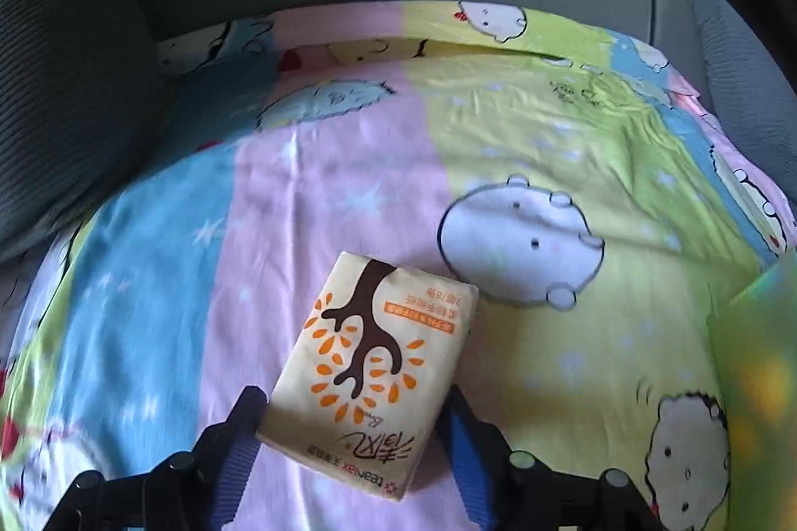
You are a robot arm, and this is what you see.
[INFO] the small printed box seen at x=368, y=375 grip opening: 0.049 metres
